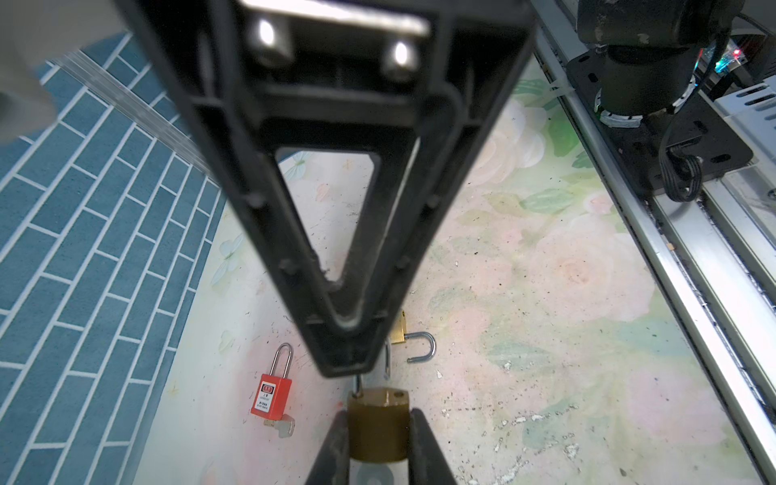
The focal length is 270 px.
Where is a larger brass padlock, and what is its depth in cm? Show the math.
Location: (378, 406)
Edges: (348, 426), (409, 423)
Span in the image = sqrt((409 - 348)**2 + (426 - 423)**2) = 61 px
Real span ~ 2.0 cm
Distance = focal length * real span / span in the image = 270 * 2.0 / 61 = 8.9 cm
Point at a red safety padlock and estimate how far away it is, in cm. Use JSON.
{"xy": [268, 408], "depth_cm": 33.4}
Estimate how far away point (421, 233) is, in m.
0.064
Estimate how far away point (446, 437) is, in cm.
24.4
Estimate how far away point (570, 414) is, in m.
0.209
